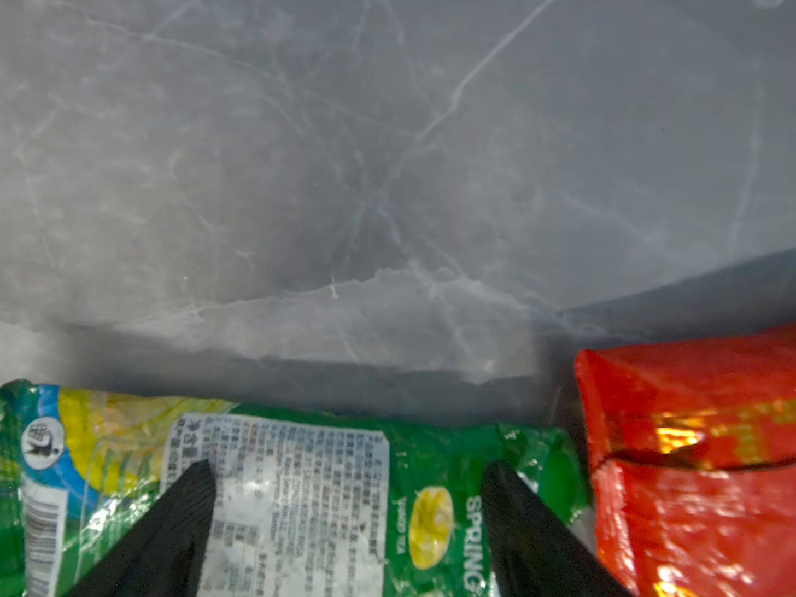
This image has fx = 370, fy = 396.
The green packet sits 3.6 inches from the camera.
